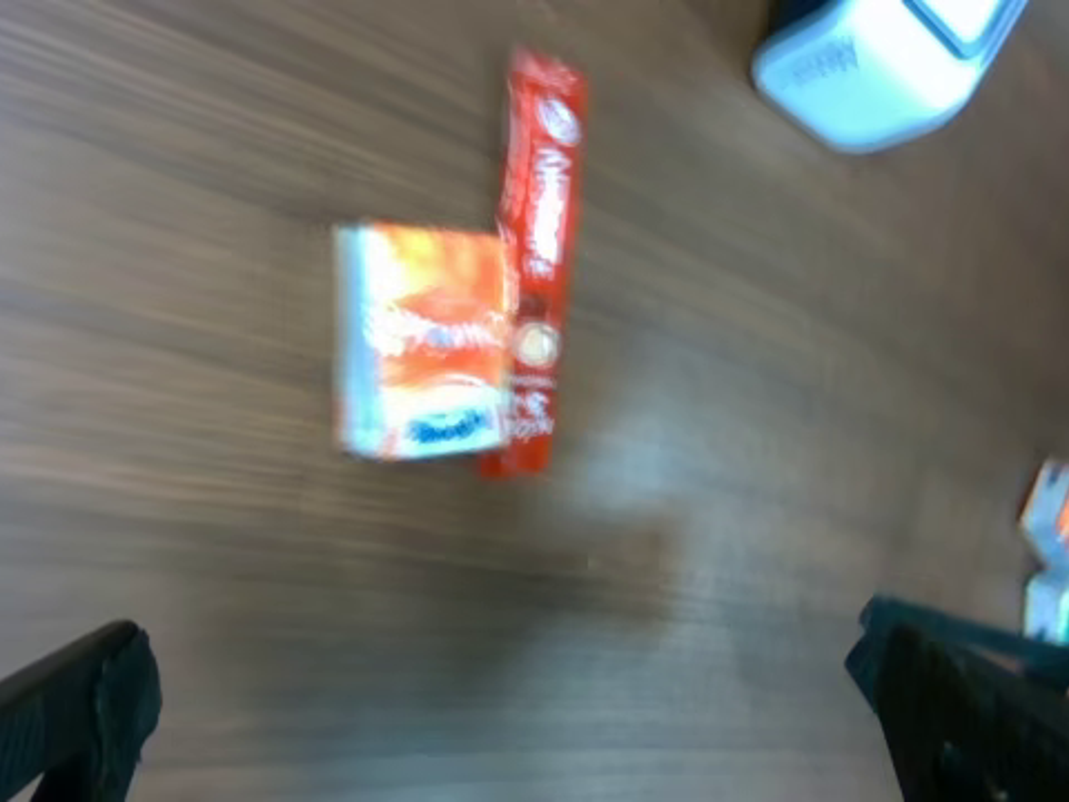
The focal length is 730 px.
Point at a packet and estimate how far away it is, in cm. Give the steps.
Pixel: (540, 208)
Edge pixels: (519, 473), (550, 57)
Span in the image = sqrt((550 - 519)**2 + (473 - 57)**2) = 417 px
Actual span ~ 15.8 cm
Depth = focal length * actual span / span in the image = 730 * 15.8 / 417 = 27.7 cm
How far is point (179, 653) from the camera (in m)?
0.23
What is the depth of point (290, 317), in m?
0.24
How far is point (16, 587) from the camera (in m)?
0.21
